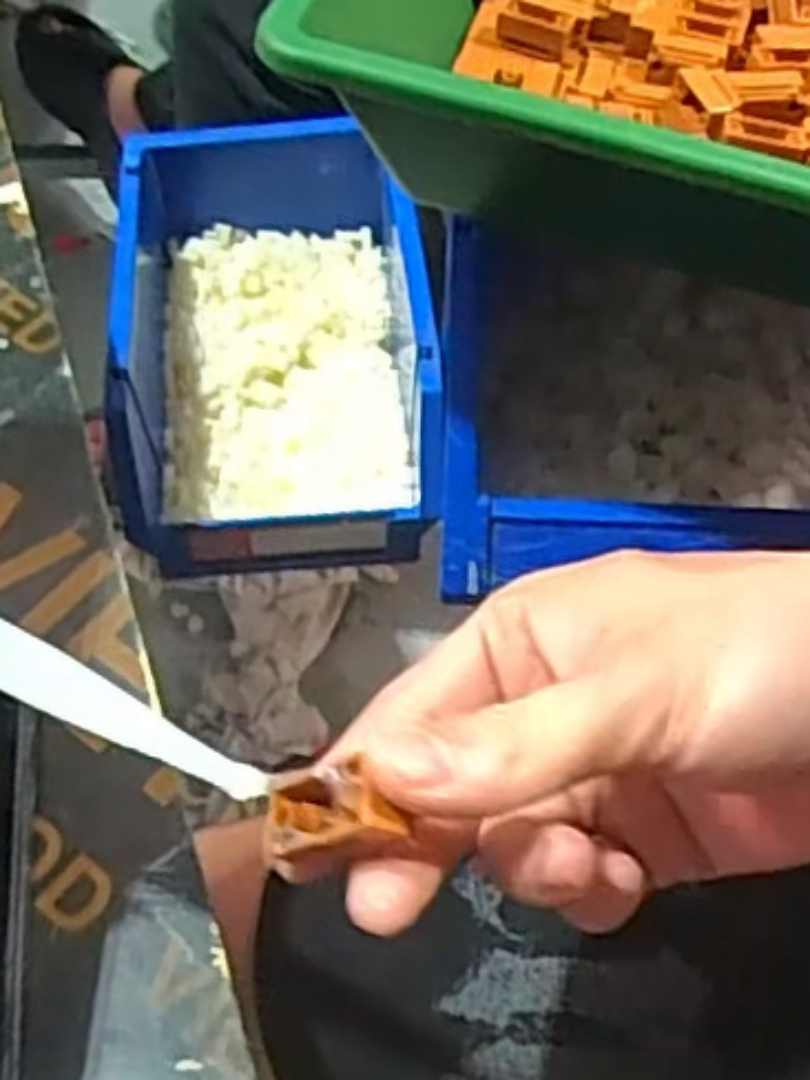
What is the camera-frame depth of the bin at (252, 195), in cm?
68.2
